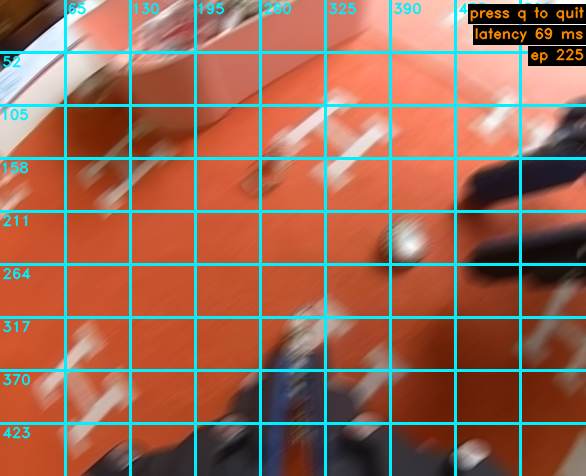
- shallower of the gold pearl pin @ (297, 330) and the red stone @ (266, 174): the gold pearl pin
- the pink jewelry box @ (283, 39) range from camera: 16 cm
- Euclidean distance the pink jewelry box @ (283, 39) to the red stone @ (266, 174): 8 cm
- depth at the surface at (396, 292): 13 cm
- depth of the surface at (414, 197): 15 cm
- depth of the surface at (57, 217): 16 cm
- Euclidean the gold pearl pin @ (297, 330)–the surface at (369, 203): 6 cm
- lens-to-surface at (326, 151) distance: 16 cm
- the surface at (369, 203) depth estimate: 15 cm
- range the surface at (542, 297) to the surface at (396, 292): 7 cm
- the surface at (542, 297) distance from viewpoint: 13 cm
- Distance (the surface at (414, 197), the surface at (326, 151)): 5 cm
